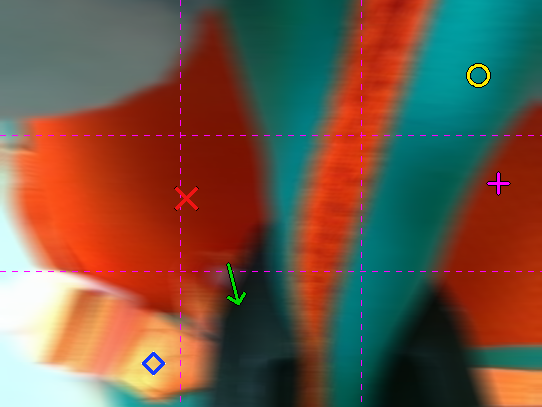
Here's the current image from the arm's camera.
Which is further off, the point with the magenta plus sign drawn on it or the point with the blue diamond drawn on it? point with the blue diamond drawn on it
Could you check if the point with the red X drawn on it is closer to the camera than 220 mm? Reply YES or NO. YES
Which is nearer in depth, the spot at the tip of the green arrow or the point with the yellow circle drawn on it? point with the yellow circle drawn on it
